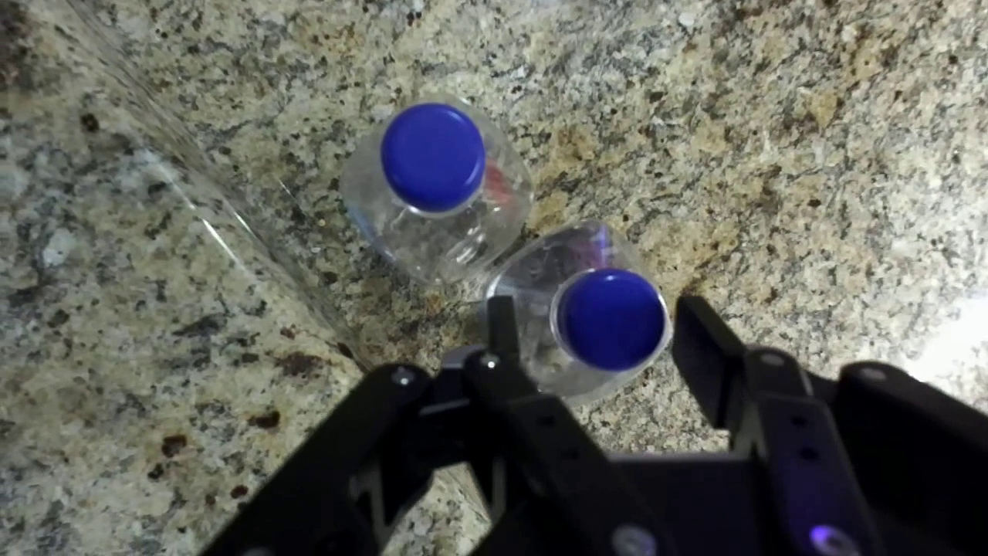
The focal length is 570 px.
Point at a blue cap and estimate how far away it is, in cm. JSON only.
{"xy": [434, 155], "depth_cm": 15.9}
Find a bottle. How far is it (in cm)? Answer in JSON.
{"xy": [591, 313], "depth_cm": 16.2}
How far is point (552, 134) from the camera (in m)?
0.35
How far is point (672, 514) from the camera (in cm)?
8.5
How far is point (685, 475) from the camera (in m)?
0.09
